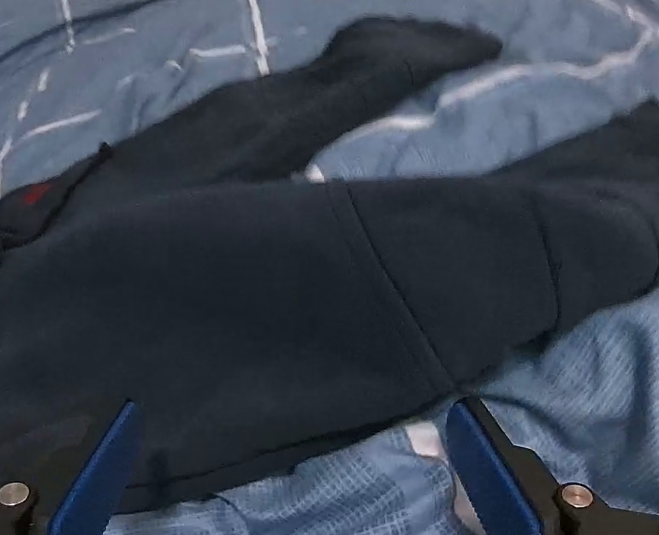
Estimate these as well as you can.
Could you estimate how far point (409, 273) is from the camera? Answer: 12.4 cm
How far into the scene is point (213, 265), counting from the camera? Answer: 14.9 cm
Pick the nearer of point (129, 161) and point (75, 311). Answer: point (75, 311)
